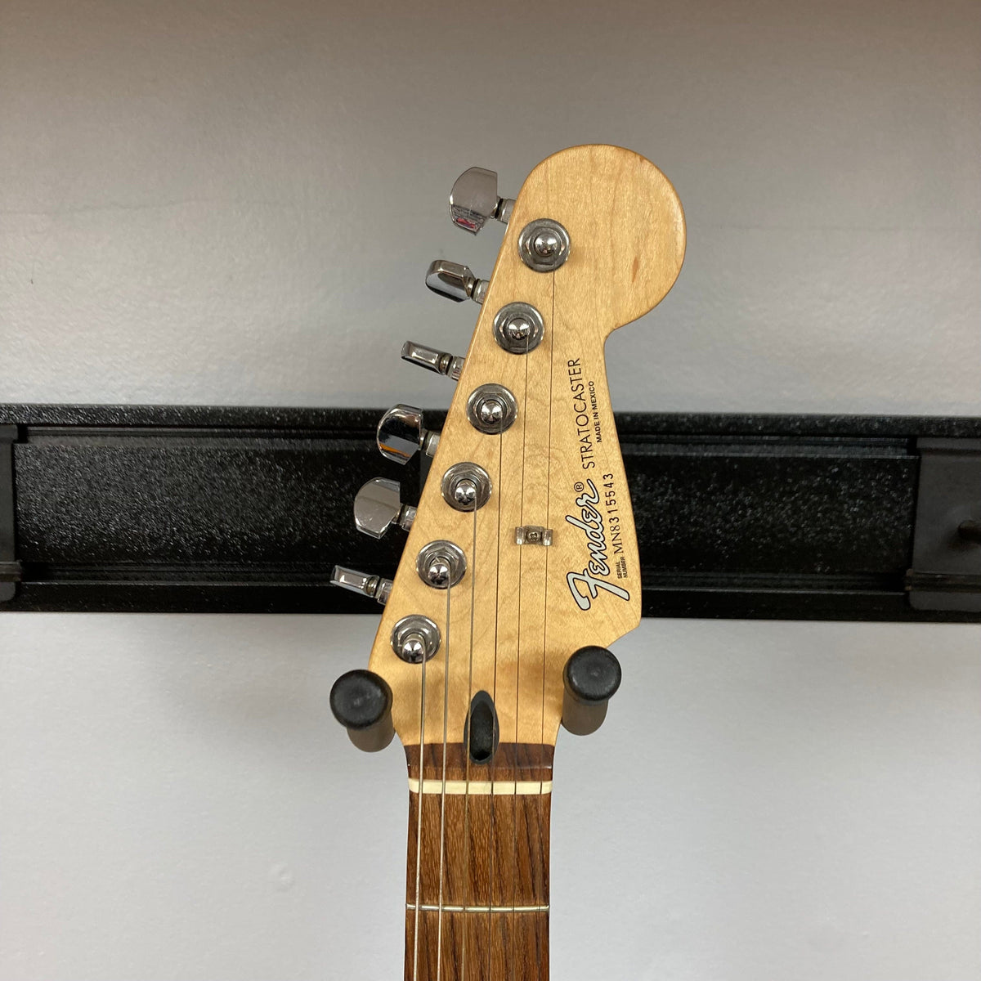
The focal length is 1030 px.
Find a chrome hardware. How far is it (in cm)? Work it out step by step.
Position in the image: (477, 200)
Edges: (475, 167), (479, 230)
Apparent size = √((479 − 475)² + (230 − 167)²) = 63 px
Physical size ≈ 1.8 cm
Depth = focal length × physical size / apparent size = 1030 × 1.8 / 63 = 29.4 cm
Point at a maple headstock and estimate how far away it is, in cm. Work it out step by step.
Position in the image: (530, 464)
Edges: (462, 739), (614, 150)
Apparent size = √((614 − 462)² + (739 − 150)²) = 608 px
Physical size ≈ 18.5 cm
Depth = focal length × physical size / apparent size = 1030 × 18.5 / 608 = 31.3 cm
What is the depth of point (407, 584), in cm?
31.7
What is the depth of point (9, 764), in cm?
40.8
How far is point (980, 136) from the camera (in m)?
0.393
